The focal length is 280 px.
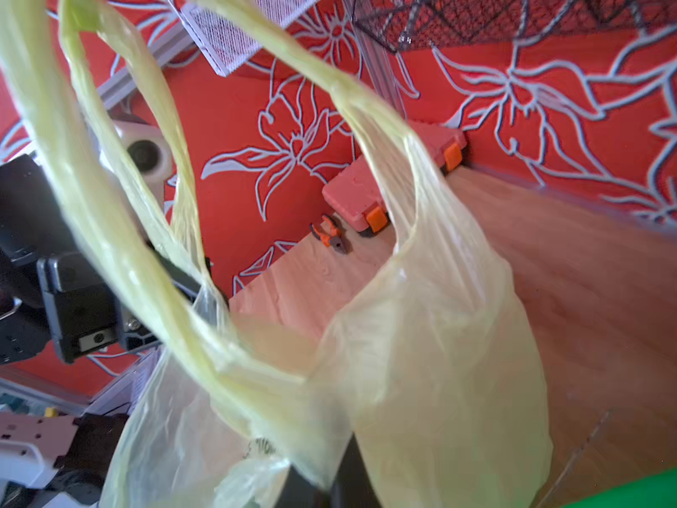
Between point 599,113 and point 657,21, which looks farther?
point 599,113

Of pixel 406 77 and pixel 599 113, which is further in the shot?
pixel 406 77

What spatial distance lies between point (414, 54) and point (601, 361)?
52.9cm

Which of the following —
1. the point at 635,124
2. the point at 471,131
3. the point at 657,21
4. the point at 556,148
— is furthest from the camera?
the point at 471,131

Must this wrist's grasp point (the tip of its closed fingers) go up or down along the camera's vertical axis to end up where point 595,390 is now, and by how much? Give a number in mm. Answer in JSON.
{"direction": "down", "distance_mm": 73}

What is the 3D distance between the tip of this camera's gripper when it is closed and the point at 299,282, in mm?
510

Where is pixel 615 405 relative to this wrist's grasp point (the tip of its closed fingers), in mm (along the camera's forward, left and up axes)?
(177, -256, -80)

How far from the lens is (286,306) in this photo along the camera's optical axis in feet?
1.870

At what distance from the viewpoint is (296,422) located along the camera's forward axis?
80 millimetres

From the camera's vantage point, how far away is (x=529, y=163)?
1.553 ft

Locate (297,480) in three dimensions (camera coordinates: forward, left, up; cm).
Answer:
(6.3, 0.9, -4.6)

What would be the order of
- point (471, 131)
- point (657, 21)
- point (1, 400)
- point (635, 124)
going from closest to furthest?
point (657, 21) → point (635, 124) → point (471, 131) → point (1, 400)

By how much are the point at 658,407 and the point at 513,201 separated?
0.944 ft

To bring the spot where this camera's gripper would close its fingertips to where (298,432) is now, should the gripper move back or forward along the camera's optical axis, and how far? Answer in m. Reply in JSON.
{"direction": "back", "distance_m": 0.019}

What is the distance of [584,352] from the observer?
0.307m

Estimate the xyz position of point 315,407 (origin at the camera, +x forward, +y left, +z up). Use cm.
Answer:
(8.5, 0.7, -4.3)

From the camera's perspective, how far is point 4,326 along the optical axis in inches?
7.20

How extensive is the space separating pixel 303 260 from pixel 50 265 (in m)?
0.488

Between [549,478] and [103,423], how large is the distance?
54.5 centimetres

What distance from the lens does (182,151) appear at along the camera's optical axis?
0.188 meters

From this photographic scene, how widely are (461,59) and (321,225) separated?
400 mm

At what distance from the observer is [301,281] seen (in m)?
0.597

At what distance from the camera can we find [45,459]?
0.338 m

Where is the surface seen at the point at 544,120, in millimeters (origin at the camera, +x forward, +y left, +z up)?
(408, -289, 175)

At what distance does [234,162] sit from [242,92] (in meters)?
0.132

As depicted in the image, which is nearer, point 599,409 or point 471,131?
point 599,409

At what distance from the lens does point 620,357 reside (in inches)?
11.48
